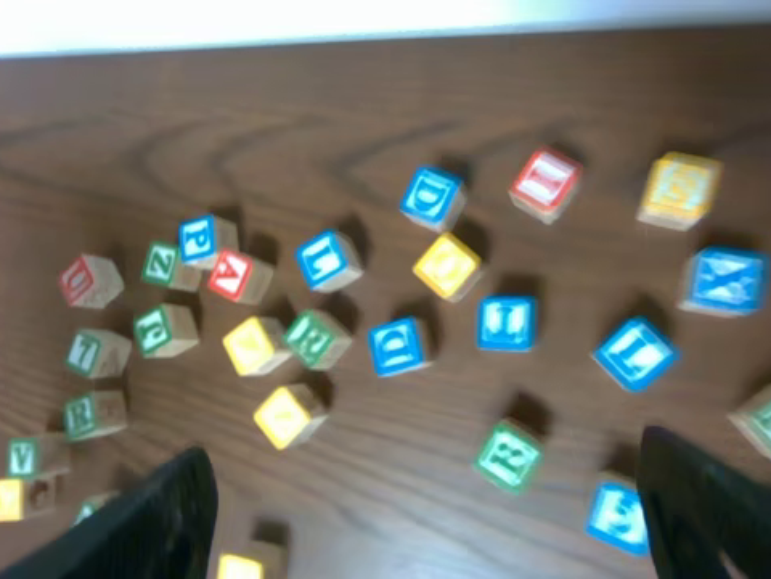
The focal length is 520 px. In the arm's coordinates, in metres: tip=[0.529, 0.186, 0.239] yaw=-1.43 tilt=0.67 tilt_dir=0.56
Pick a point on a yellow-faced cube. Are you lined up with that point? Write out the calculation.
Yellow-faced cube: pixel (445, 267)
Spot straight below the gripper: (531, 410)
Error right in the image ≈ -0.046 m
Error up in the image ≈ 0.086 m
Image right, in the arm's axes = (cos(yaw), sin(yaw)) = (cos(-1.43), sin(-1.43)) = (0.140, -0.990)
Image up, in the arm's axes = (-sin(yaw), cos(yaw)) = (0.990, 0.140)
Move = error right * image right + error up * image up = -0.046 * (0.140, -0.990) + 0.086 * (0.990, 0.140) = (0.079, 0.058) m
New position = tip + move = (0.529, 0.186) + (0.079, 0.058) = (0.608, 0.244) m
Distance to move = sqrt(0.079^2 + 0.058^2) = 0.098 m
Lined up (within 0.02 m)? 0.098 >= 0.02, so no
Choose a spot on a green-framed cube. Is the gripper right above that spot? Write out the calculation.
Green-framed cube: pixel (509, 452)
Spot straight below the gripper: (531, 410)
Error right in the image ≈ -0.010 m
Error up in the image ≈ -0.022 m
Image right, in the arm's axes = (cos(yaw), sin(yaw)) = (cos(-1.43), sin(-1.43)) = (0.140, -0.990)
Image up, in the arm's axes = (-sin(yaw), cos(yaw)) = (0.990, 0.140)
Move = error right * image right + error up * image up = -0.010 * (0.140, -0.990) + (-0.022) * (0.990, 0.140) = (-0.023, 0.007) m
New position = tip + move = (0.529, 0.186) + (-0.023, 0.007) = (0.506, 0.193) m
Distance to move = sqrt((-0.023)^2 + 0.007^2) = 0.024 m
Lined up (within 0.02 m)? 0.024 >= 0.02, so no
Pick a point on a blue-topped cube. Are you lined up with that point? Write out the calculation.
Blue-topped cube: pixel (635, 354)
Spot straight below the gripper: (531, 410)
Error right in the image ≈ 0.059 m
Error up in the image ≈ 0.033 m
Image right, in the arm's axes = (cos(yaw), sin(yaw)) = (cos(-1.43), sin(-1.43)) = (0.140, -0.990)
Image up, in the arm's axes = (-sin(yaw), cos(yaw)) = (0.990, 0.140)
Move = error right * image right + error up * image up = 0.059 * (0.140, -0.990) + 0.033 * (0.990, 0.140) = (0.041, -0.054) m
New position = tip + move = (0.529, 0.186) + (0.041, -0.054) = (0.570, 0.132) m
Distance to move = sqrt(0.041^2 + (-0.054)^2) = 0.068 m
Lined up (within 0.02 m)? 0.068 >= 0.02, so no
